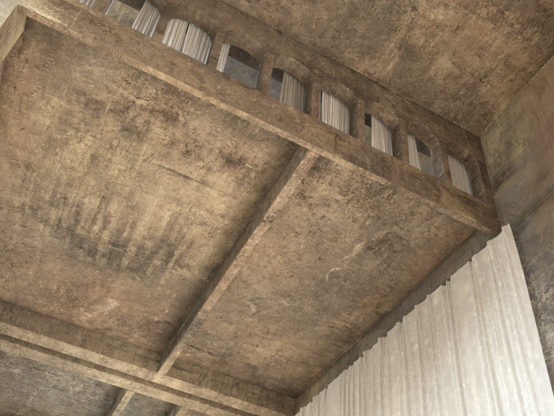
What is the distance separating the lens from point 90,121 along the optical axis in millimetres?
10368

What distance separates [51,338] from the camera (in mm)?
13535

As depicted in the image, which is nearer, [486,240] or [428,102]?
[486,240]

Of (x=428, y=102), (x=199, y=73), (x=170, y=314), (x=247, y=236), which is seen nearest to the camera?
(x=199, y=73)

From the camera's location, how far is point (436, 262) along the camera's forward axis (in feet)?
39.1

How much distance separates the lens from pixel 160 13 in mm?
10679

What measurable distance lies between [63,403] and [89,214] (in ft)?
24.1

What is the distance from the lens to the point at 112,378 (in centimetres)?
1444

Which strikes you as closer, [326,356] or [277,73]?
[277,73]

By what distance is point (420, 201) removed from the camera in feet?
33.6

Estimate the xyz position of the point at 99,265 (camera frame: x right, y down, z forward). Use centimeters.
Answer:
(-357, 116, 1264)

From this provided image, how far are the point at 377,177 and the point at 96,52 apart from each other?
4.57 meters

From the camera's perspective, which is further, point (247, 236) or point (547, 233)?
point (247, 236)

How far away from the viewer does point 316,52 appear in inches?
459

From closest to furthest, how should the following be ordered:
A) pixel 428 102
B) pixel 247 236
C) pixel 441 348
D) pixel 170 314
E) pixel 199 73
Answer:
pixel 199 73, pixel 441 348, pixel 247 236, pixel 428 102, pixel 170 314

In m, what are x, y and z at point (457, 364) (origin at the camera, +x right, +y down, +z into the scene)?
(2.88, 2.48, 9.82)

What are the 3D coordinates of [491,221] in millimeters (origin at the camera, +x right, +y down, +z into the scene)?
(3606, 232, 10703)

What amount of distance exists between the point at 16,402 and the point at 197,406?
5375 mm

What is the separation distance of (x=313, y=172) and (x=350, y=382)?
4.79 meters

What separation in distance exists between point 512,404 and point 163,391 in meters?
8.84

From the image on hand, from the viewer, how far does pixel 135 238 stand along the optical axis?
12047mm

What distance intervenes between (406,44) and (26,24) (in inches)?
244

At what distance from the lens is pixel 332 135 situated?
10104 mm
